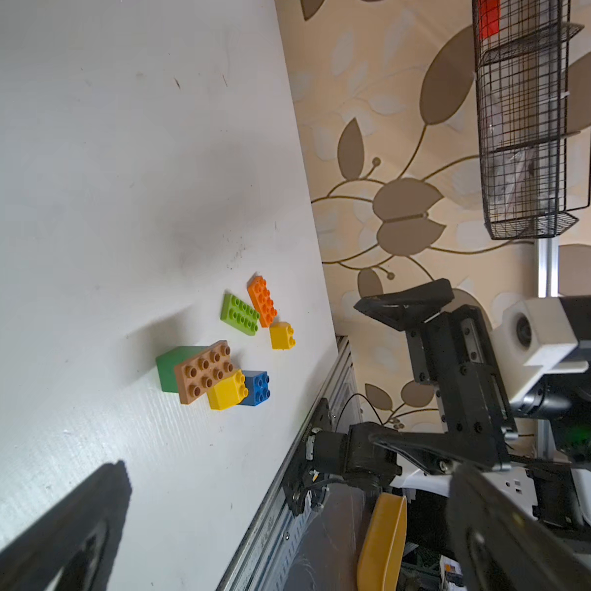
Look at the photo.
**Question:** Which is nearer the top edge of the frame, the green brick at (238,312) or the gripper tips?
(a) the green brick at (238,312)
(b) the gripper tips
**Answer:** a

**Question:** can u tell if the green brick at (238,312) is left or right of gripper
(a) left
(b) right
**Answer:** a

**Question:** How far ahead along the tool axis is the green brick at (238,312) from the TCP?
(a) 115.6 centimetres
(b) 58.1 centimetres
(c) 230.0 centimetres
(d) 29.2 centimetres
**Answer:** d

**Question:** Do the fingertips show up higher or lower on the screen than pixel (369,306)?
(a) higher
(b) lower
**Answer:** b

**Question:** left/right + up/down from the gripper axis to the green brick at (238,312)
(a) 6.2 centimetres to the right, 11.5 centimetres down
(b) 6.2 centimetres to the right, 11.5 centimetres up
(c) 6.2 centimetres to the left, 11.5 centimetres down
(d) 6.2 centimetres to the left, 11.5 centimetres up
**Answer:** c

